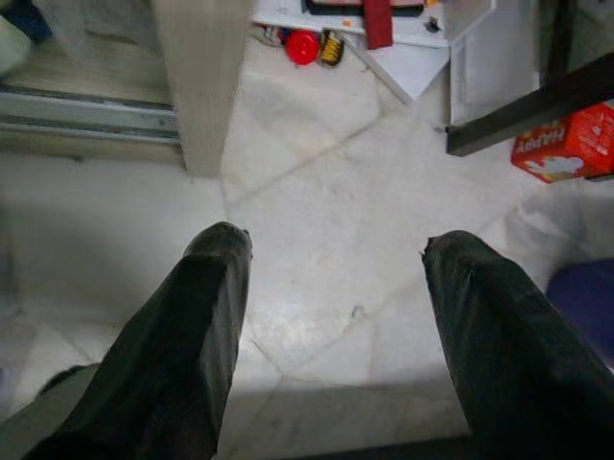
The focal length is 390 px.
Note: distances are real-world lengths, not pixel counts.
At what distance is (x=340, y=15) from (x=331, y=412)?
0.668m

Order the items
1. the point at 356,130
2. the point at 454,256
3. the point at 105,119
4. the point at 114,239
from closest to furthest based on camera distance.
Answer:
1. the point at 454,256
2. the point at 105,119
3. the point at 114,239
4. the point at 356,130

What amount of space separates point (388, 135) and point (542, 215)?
38.2 cm

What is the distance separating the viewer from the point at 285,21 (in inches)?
24.29

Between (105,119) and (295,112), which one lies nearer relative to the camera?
(105,119)

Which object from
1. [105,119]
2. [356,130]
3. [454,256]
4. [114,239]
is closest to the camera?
[454,256]

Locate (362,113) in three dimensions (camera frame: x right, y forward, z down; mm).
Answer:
(99, 692, -203)

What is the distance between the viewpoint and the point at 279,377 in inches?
25.79

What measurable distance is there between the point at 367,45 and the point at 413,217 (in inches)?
12.16

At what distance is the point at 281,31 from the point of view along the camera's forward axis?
646 millimetres

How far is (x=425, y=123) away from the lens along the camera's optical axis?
0.726m

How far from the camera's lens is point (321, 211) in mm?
676

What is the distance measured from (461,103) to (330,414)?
598 millimetres

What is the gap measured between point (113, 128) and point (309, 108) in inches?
12.26

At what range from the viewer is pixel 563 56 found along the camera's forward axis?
0.544 metres

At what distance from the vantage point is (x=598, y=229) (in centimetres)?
85.2

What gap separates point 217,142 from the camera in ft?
1.267

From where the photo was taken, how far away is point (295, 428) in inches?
26.00

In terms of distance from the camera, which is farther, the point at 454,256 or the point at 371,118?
the point at 371,118

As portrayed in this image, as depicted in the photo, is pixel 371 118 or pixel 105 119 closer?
pixel 105 119

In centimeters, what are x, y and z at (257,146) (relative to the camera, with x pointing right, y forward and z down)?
(-7.9, 64.4, -13.5)

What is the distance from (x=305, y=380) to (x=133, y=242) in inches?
14.13

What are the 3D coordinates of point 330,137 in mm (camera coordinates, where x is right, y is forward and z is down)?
(42, 678, -157)
